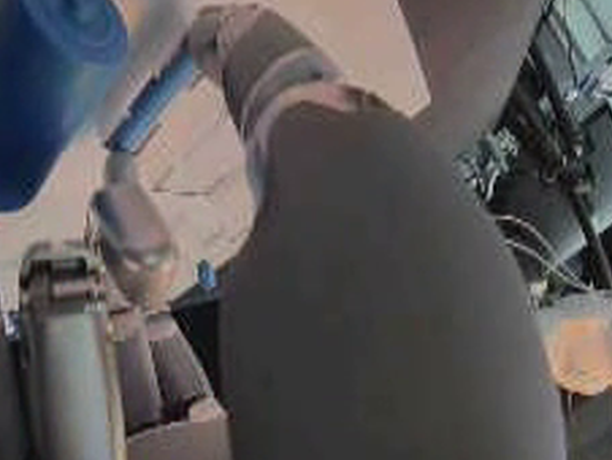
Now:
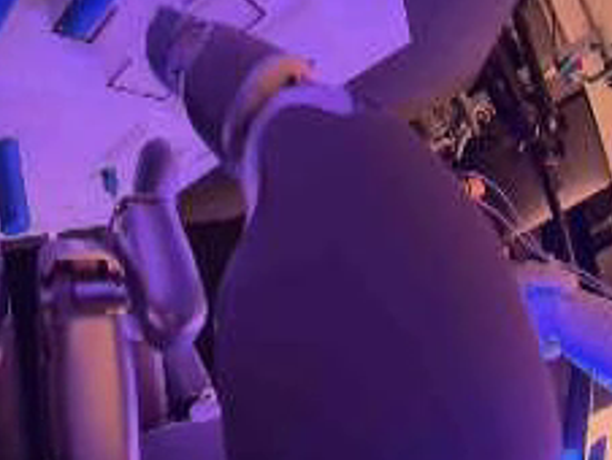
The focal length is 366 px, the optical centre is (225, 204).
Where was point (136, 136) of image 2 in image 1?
[179, 229]
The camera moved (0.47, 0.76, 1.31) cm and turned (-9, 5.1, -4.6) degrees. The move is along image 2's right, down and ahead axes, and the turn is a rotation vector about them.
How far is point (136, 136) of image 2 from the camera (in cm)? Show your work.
In image 1: (179, 229)
Lens distortion: too large to triangulate
Depth: about 25.3 cm
